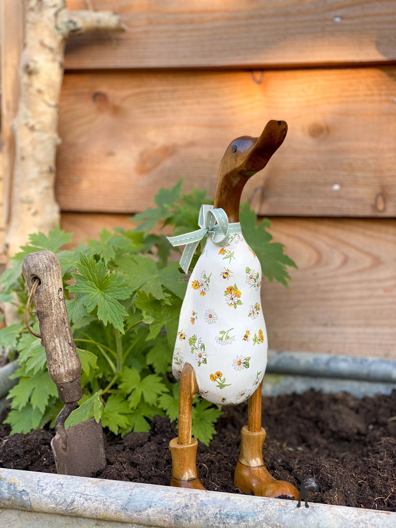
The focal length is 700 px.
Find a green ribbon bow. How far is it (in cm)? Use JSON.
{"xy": [205, 231], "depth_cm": 66.5}
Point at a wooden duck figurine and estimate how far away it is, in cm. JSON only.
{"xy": [227, 329], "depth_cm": 64.4}
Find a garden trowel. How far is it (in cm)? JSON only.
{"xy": [62, 368], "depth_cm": 66.3}
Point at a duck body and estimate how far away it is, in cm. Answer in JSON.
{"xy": [223, 323], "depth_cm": 64.5}
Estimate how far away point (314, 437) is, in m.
0.864
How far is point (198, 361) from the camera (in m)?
0.650
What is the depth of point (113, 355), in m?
0.813
